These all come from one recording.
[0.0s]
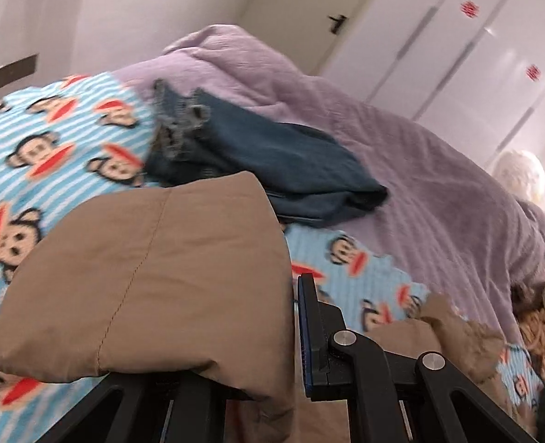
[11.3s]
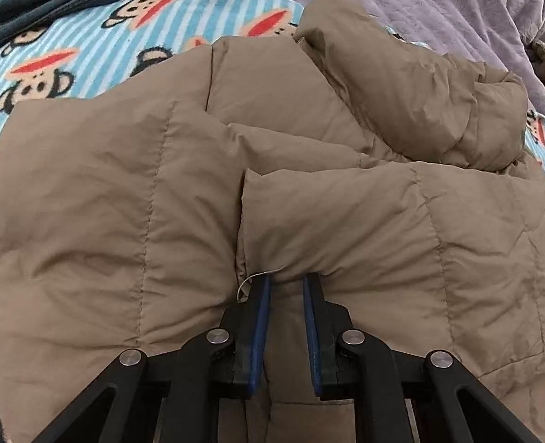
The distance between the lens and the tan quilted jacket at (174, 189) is 10.7 centimeters.
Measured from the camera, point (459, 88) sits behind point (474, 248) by 5.9 centimeters.
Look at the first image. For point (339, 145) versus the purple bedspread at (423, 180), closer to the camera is point (339, 145).
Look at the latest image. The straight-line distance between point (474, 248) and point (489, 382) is 7.4 centimeters.
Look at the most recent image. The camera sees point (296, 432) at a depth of 9.6 centimeters.
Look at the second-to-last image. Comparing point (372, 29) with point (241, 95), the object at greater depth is point (372, 29).
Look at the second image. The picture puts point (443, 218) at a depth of 11.4 centimeters.
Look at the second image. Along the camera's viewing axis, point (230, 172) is 11.9 centimeters out.
